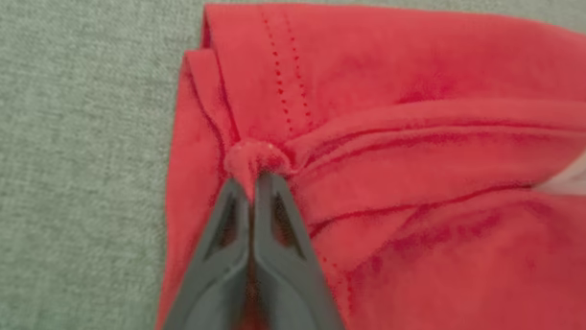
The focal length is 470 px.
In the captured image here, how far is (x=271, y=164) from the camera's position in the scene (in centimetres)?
10.7

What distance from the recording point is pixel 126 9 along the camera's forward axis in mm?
119

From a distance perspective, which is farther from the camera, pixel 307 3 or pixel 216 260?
pixel 307 3

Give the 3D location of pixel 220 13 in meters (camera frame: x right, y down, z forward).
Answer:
(-0.019, -0.040, 0.122)

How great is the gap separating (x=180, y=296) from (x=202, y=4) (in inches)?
3.38

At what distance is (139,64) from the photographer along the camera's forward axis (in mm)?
112

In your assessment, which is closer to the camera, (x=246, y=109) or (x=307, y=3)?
(x=246, y=109)

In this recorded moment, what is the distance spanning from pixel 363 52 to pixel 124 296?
0.087 meters

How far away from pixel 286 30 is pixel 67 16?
0.184 feet

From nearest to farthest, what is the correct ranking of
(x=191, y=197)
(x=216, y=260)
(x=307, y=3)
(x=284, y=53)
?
(x=216, y=260) → (x=191, y=197) → (x=284, y=53) → (x=307, y=3)

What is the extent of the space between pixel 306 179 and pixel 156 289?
0.042 meters

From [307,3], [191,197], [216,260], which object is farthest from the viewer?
[307,3]

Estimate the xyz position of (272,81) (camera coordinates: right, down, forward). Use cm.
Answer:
(-0.5, -2.1, 11.8)

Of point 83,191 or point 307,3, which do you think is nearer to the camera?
point 83,191

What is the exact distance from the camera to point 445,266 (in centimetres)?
11.2

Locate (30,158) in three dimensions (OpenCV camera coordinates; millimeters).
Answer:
(-55, -1, 93)

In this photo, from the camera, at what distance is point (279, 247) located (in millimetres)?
84

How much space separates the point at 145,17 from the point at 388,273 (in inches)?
3.48

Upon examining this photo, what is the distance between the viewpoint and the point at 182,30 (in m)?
0.122

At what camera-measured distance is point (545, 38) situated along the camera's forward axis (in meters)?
0.147

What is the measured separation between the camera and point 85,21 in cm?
11.3

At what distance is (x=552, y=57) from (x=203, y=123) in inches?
4.23

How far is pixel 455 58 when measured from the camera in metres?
0.137
